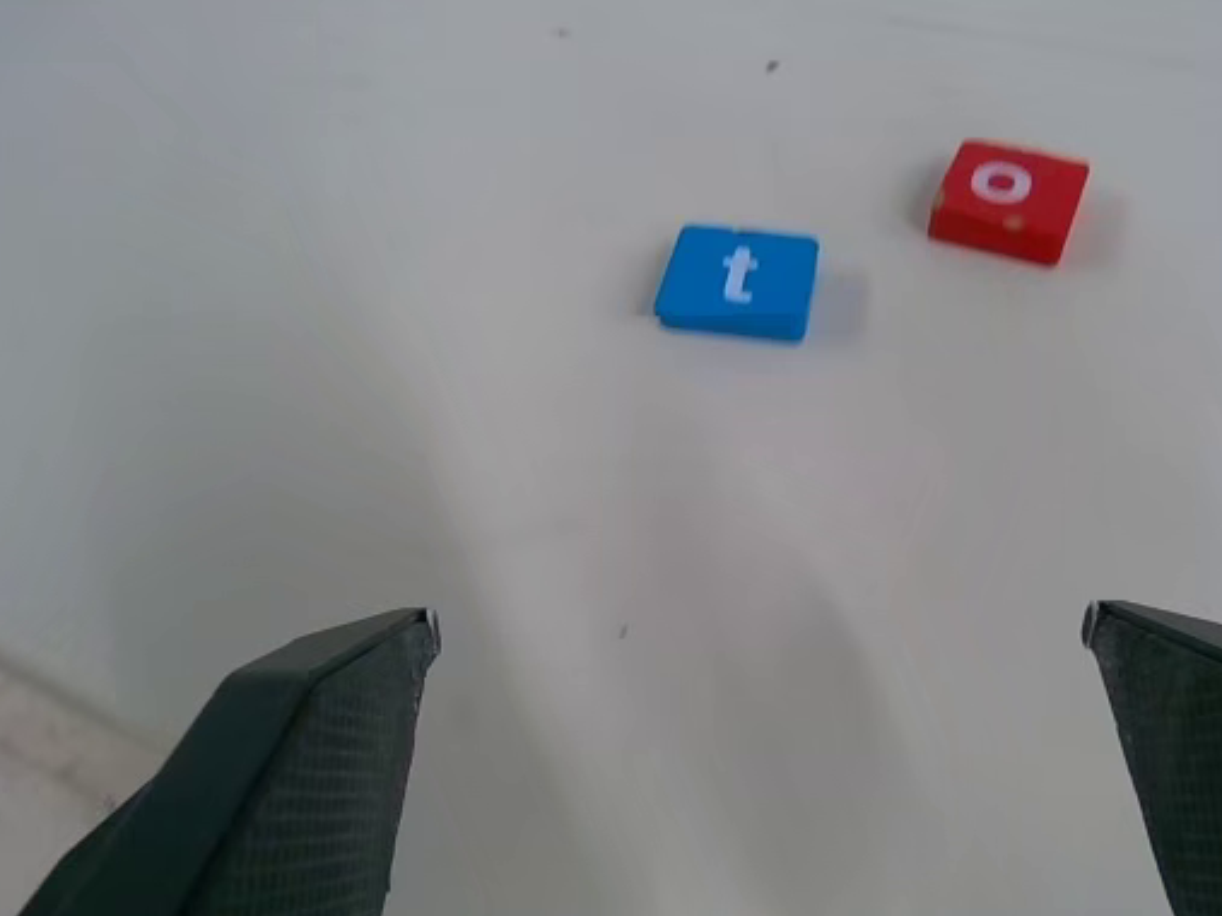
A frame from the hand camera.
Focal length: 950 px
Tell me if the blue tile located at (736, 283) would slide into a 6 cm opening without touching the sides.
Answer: Yes
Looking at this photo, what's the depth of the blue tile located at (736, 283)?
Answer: It's roughly 0.207 m from the lens.
